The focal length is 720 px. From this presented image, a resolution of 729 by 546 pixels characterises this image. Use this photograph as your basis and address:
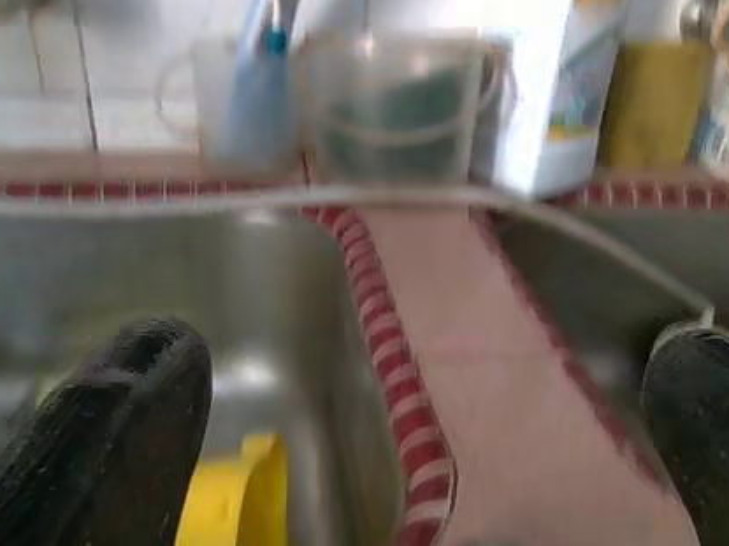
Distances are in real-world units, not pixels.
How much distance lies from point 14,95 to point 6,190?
0.084 meters

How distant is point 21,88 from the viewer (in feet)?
1.604

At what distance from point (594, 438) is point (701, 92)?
0.365 m

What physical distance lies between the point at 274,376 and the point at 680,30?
393 millimetres

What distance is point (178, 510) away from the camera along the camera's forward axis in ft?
0.292

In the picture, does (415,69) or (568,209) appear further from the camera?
(568,209)

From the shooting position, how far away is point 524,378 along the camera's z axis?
294mm

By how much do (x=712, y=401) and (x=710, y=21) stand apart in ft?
1.668

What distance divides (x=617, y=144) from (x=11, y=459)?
0.529 m

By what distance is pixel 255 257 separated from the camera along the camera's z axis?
1.514 ft

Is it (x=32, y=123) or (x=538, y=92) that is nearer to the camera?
(x=538, y=92)

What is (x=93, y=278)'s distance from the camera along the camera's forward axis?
463mm

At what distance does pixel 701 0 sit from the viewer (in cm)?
51.5

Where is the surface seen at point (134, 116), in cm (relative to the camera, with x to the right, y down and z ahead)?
(-16.1, -10.9, 50.6)

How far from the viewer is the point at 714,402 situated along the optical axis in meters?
0.083

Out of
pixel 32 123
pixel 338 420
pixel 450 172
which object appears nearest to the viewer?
pixel 338 420

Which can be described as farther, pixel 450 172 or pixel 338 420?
pixel 450 172

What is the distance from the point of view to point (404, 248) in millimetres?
396

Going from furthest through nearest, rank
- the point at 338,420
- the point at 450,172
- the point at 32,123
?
the point at 32,123 > the point at 450,172 > the point at 338,420

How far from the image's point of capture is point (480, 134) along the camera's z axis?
18.67 inches

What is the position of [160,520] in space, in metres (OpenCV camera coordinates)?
(-0.023, 0.028, 0.080)

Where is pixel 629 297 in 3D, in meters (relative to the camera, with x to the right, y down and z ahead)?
(0.196, 0.018, 0.519)

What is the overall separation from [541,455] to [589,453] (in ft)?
0.060
